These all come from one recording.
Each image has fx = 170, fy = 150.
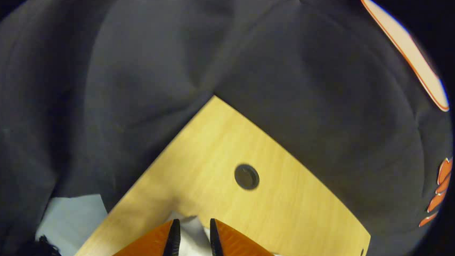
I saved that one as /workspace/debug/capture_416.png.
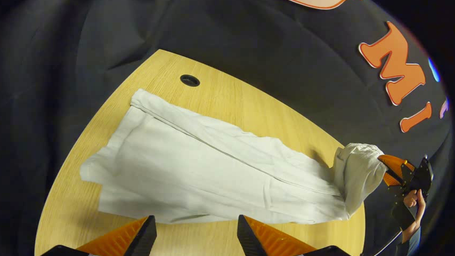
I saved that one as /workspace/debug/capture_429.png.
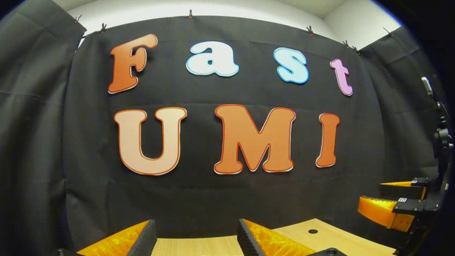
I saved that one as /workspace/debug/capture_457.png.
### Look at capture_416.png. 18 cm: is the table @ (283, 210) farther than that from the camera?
Yes.

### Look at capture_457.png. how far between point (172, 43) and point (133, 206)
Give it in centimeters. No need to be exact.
93 cm.

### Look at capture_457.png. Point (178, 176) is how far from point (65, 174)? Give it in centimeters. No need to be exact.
57 cm.

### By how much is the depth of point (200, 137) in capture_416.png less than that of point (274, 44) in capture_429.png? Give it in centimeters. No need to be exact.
16 cm.

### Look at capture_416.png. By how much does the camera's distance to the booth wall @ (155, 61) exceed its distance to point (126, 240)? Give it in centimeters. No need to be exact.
10 cm.

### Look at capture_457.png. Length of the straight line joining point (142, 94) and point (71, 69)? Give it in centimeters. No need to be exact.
48 cm.

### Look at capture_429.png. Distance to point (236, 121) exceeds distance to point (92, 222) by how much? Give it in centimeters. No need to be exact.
33 cm.

